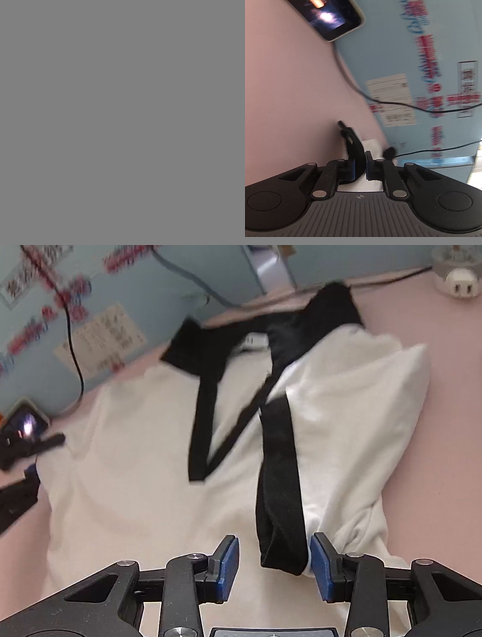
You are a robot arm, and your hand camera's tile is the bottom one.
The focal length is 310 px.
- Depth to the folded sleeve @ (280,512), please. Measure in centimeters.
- around 16.3 cm
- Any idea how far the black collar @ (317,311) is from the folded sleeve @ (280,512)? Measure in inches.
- around 7.9 in
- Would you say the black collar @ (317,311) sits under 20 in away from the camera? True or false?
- true
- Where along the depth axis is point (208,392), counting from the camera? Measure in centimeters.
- around 29.9 cm
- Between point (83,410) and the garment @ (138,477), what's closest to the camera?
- the garment @ (138,477)
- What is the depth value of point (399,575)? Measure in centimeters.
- around 7.8 cm
